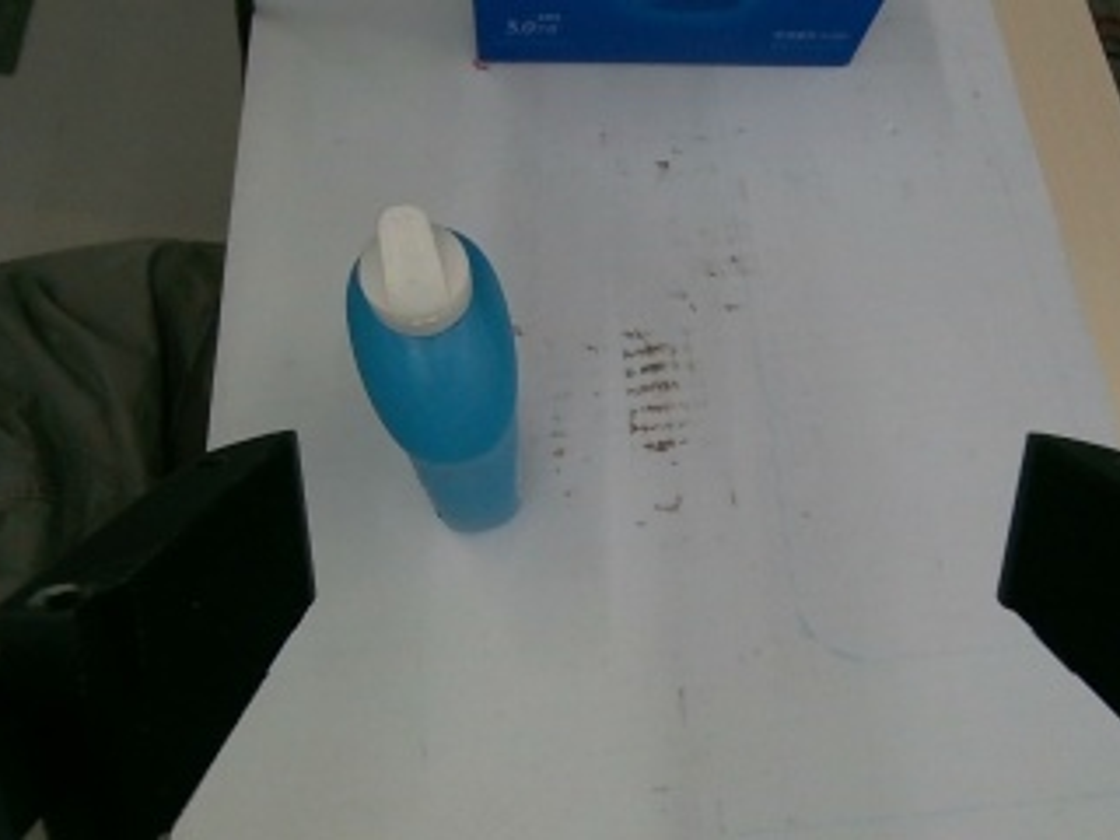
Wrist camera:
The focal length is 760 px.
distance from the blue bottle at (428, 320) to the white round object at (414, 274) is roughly 1.5 cm
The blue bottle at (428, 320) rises 19.6 cm from the table.
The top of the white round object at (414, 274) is 19.6 cm above the table.
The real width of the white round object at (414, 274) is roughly 3.3 cm.
